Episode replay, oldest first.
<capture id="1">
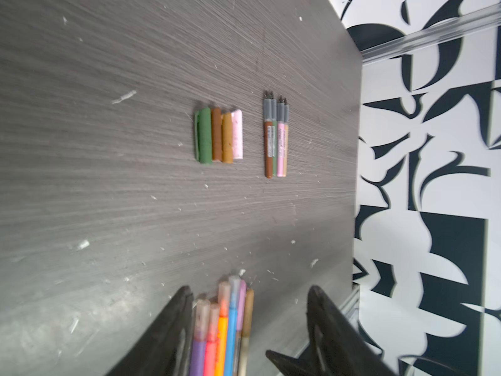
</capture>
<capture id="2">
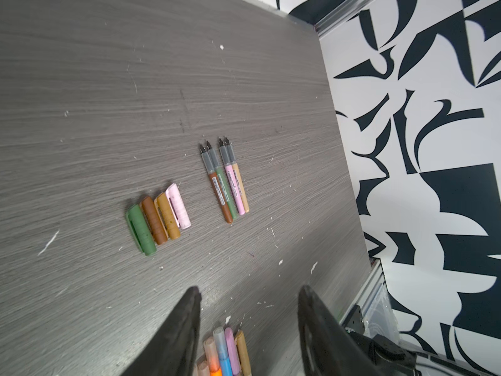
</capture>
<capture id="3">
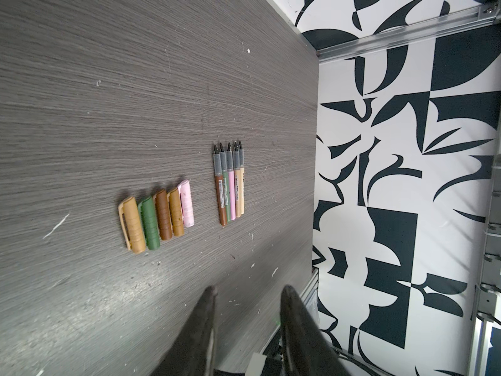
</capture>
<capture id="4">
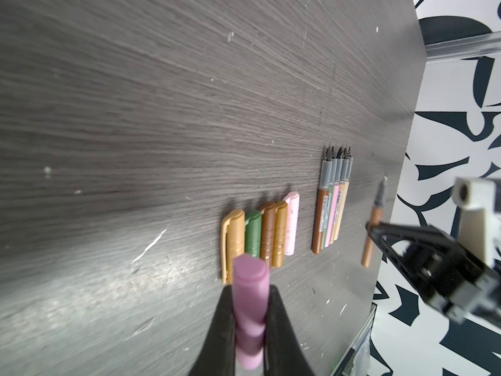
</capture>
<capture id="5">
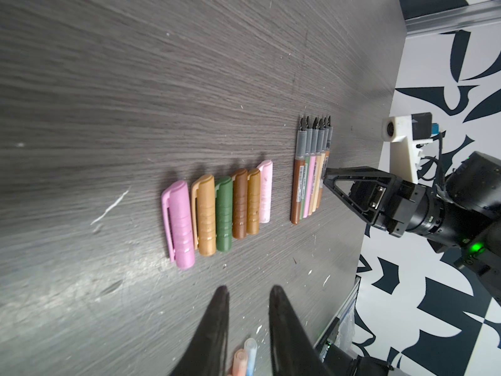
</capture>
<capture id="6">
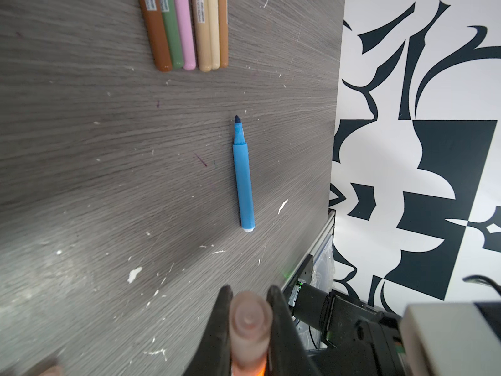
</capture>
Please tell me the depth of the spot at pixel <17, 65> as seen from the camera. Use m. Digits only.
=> 0.089
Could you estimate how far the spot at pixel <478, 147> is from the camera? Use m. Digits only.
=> 0.443
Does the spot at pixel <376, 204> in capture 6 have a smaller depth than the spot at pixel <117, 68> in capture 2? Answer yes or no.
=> no
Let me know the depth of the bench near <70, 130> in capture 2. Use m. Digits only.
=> 0.222
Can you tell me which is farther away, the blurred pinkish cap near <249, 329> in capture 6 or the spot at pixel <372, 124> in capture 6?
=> spot at pixel <372, 124> in capture 6
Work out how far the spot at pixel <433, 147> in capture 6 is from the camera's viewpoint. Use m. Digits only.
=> 0.484
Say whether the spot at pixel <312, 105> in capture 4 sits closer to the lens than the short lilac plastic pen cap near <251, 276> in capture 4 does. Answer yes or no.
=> no
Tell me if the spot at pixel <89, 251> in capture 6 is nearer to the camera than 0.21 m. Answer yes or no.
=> yes
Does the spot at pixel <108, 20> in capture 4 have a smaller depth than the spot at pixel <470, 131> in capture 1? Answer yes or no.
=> yes
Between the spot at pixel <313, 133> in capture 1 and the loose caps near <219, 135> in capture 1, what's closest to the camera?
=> loose caps near <219, 135> in capture 1
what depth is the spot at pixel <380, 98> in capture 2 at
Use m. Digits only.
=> 0.605
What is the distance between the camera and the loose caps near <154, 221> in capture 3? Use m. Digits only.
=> 0.242
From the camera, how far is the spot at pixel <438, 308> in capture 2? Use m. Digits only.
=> 0.639
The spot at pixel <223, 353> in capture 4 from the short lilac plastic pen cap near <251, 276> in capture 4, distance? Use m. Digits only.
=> 0.021
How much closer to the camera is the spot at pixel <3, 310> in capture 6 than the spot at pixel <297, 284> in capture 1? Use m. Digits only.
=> 0.324
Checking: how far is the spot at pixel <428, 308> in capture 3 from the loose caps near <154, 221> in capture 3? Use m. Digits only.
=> 0.831
